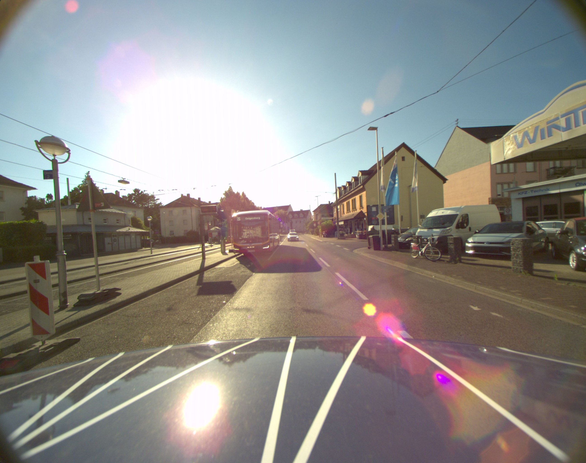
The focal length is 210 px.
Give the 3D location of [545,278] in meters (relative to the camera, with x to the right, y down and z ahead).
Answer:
(7.14, 1.26, 5.84)

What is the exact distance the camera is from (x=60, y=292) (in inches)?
287

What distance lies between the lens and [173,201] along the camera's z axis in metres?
60.8

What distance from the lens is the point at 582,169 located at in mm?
29203

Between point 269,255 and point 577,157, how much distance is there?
1479cm

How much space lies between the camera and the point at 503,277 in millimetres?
6081

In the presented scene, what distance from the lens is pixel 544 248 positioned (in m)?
9.04

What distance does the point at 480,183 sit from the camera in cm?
3064

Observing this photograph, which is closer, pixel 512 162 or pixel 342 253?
pixel 512 162

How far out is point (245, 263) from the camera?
39.0 ft

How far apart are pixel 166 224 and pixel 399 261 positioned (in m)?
64.2

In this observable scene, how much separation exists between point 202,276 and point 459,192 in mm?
41555

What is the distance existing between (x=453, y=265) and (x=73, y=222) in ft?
117

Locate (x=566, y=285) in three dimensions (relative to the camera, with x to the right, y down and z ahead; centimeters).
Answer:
(684, 130, 516)

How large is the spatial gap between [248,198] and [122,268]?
57.6 m

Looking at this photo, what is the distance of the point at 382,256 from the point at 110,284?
12.8 m

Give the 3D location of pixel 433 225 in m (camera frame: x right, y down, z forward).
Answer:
(8.41, -0.50, 12.41)

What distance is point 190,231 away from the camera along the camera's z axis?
57506 mm

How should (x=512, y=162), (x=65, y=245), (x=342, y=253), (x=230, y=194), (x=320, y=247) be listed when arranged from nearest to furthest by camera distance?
(x=512, y=162) → (x=342, y=253) → (x=320, y=247) → (x=65, y=245) → (x=230, y=194)

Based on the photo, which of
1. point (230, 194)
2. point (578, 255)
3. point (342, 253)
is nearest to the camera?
point (578, 255)

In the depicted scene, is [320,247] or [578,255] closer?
[578,255]

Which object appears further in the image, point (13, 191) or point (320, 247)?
point (13, 191)

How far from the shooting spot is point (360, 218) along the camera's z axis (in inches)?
1238
